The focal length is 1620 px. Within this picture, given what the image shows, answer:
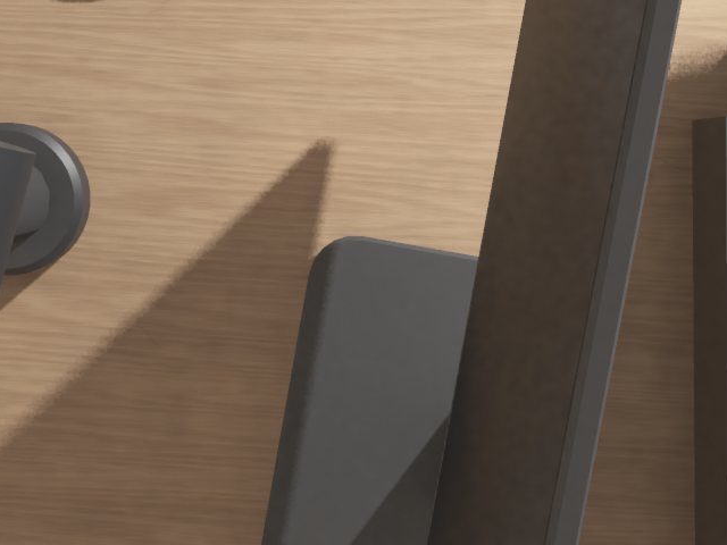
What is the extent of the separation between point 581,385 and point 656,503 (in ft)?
1.501

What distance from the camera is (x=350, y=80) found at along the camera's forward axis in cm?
87.8

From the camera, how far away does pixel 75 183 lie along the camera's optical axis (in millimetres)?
846

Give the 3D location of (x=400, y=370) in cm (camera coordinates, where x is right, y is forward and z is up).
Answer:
(2.0, 88.0, -5.3)

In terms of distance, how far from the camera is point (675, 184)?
2.908 ft

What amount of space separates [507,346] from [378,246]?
0.826 feet

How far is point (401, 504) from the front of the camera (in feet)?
2.905

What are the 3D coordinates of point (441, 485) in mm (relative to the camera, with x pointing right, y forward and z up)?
(38, 783, -103)

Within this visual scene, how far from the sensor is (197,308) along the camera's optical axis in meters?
0.885

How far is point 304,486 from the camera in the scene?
0.884 meters

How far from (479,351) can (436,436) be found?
172 mm

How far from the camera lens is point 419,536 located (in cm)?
88.7

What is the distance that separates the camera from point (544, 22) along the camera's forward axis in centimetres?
69.6

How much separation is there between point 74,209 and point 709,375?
345 millimetres

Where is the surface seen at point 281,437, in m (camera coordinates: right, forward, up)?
(-0.045, 0.883, -0.090)

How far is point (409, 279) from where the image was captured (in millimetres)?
877
